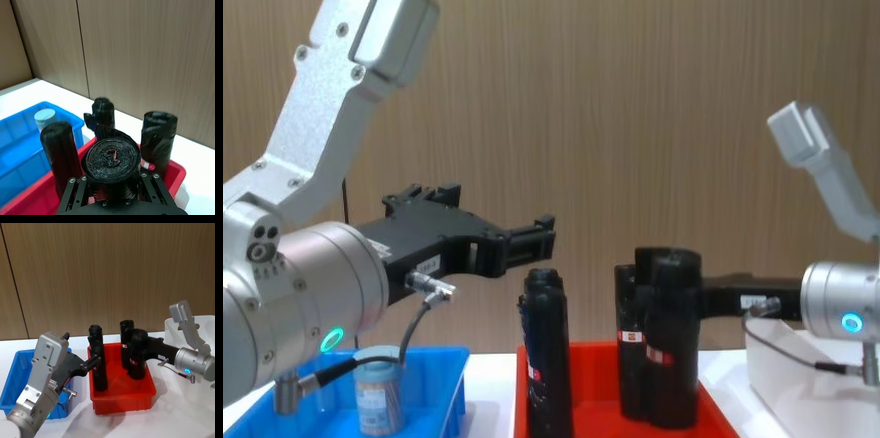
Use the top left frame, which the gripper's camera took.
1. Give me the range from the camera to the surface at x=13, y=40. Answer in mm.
The camera is 740 mm from the surface at x=13, y=40.
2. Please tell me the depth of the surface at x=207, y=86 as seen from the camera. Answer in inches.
Its depth is about 13.4 in.
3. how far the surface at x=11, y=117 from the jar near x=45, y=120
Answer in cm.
Best guess: 10.5 cm.
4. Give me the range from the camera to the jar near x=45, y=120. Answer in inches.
Maybe 15.7 in.
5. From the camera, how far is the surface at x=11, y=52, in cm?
74.8 cm or so.
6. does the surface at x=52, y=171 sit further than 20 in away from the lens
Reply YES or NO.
NO
